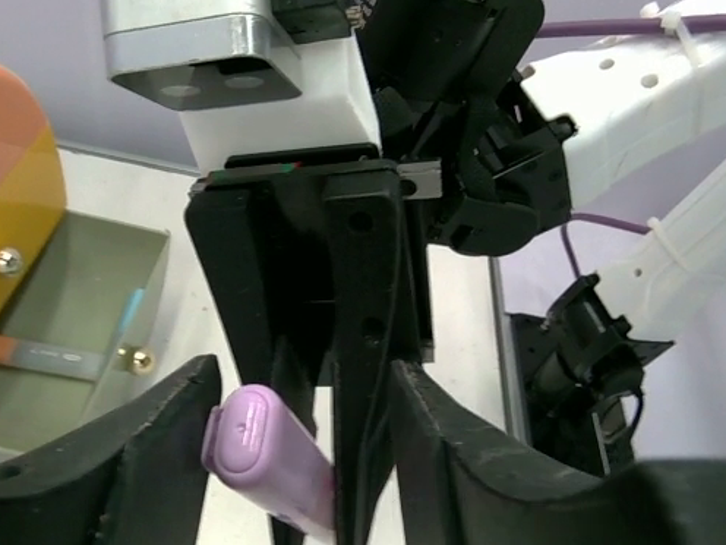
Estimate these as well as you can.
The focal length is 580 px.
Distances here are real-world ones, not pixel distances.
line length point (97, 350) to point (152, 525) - 40.6 cm
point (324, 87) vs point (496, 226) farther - point (496, 226)
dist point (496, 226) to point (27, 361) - 37.2 cm
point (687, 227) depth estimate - 40.9 cm
